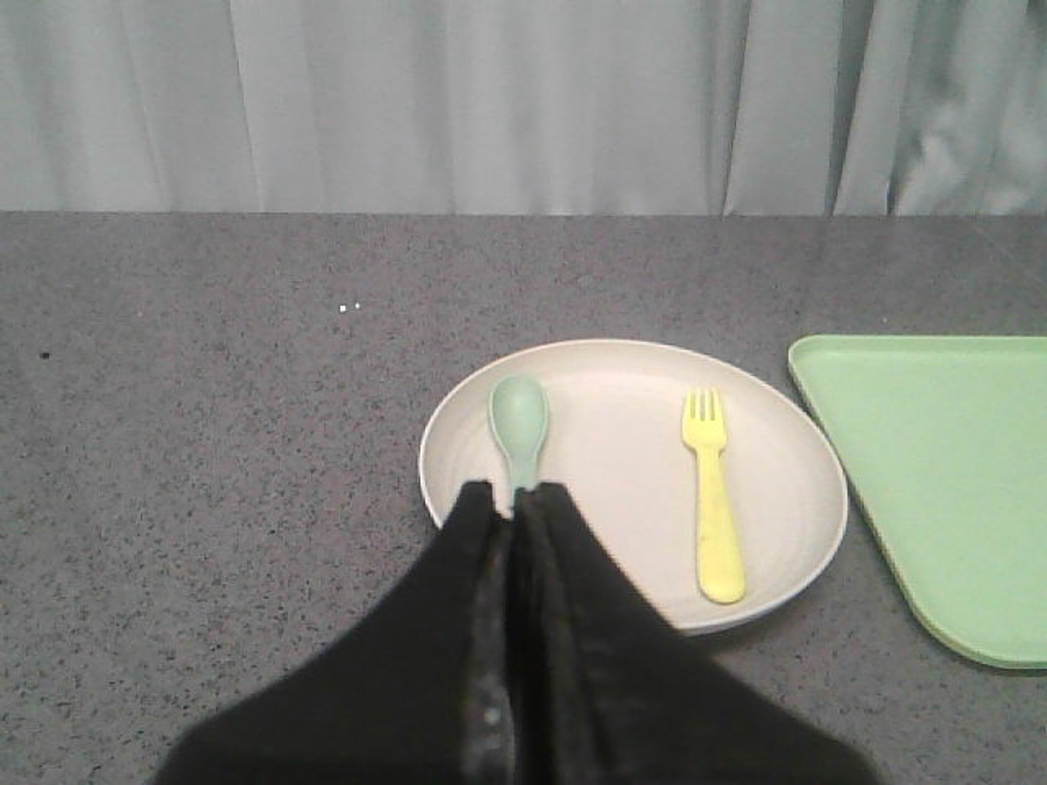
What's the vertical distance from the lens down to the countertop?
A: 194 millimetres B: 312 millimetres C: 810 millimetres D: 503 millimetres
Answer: B: 312 millimetres
